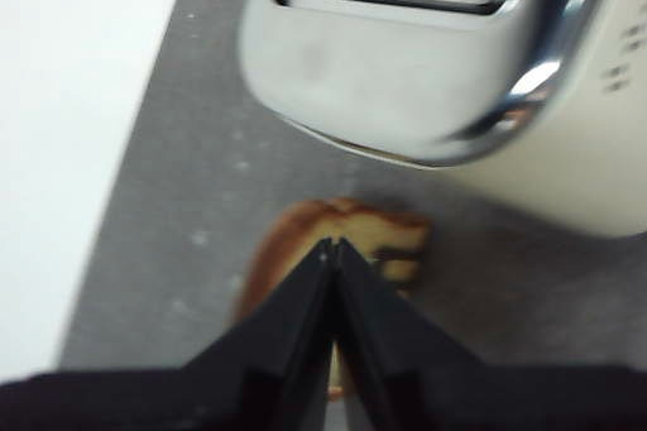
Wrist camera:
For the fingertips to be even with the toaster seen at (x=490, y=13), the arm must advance 49 millimeters.
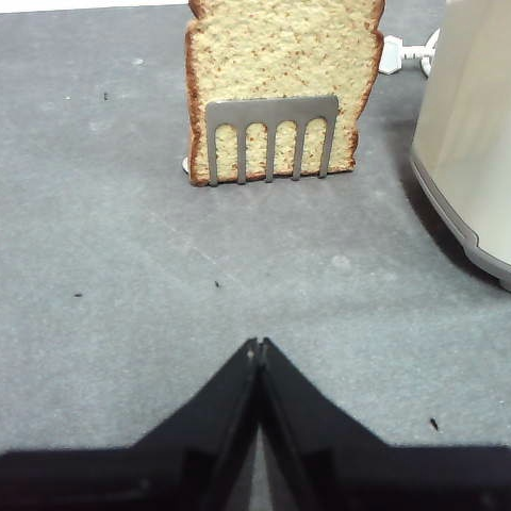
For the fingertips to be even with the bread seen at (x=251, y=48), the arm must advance 168 millimeters.
